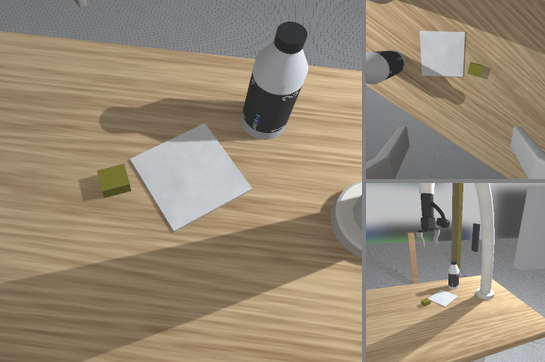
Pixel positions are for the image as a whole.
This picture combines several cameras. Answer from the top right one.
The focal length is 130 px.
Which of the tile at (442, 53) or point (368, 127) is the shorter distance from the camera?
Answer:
the tile at (442, 53)
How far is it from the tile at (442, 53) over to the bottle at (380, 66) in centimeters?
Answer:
14.4 cm
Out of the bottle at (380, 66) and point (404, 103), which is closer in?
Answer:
the bottle at (380, 66)
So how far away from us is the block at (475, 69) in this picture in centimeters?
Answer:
31.7 cm
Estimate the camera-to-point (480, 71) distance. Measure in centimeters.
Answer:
31.9 cm
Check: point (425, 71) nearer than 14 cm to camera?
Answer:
no
